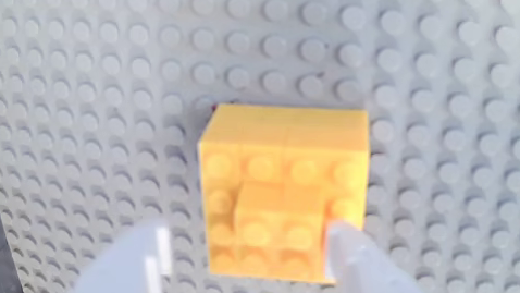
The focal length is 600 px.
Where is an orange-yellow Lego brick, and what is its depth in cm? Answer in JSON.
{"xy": [285, 170], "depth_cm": 11.3}
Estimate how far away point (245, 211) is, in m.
0.108
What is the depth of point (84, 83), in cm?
14.8
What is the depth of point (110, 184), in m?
0.161
